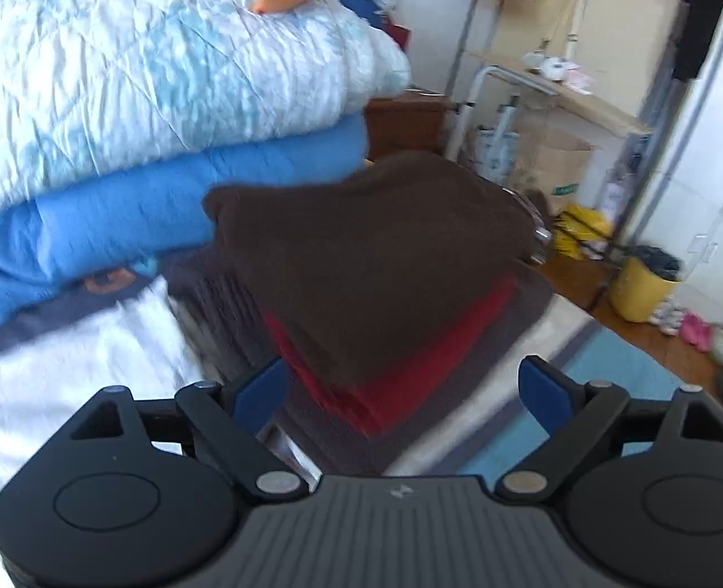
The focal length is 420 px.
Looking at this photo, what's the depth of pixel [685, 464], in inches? 2.1in
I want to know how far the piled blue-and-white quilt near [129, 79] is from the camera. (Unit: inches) 13.0in
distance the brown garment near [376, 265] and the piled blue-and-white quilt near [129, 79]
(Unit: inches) 12.3in
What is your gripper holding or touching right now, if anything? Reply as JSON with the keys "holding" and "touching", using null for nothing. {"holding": null, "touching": null}
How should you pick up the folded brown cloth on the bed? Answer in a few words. Pinch a fold and lift gently.
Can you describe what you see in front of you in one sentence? My open gripper is facing a bed with folded dark brown and red cloth on it, a pile of blue bedding to the left, and a cluttered room with a yellow bin behind.
